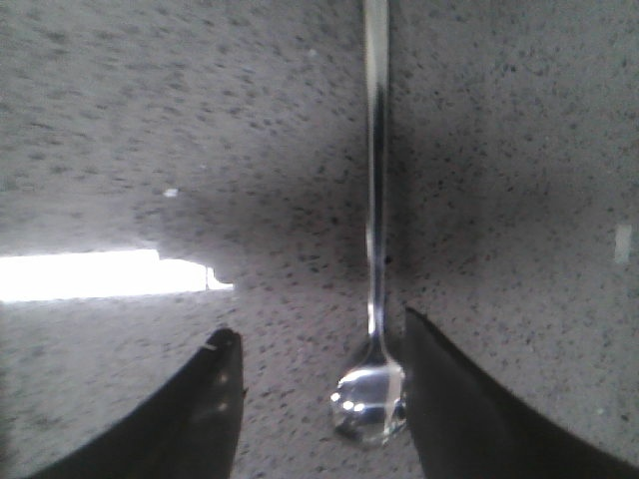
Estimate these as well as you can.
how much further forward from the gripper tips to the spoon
Around 6.8 centimetres forward.

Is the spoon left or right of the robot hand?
Right, as far as I can tell.

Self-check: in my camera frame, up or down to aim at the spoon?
It's down.

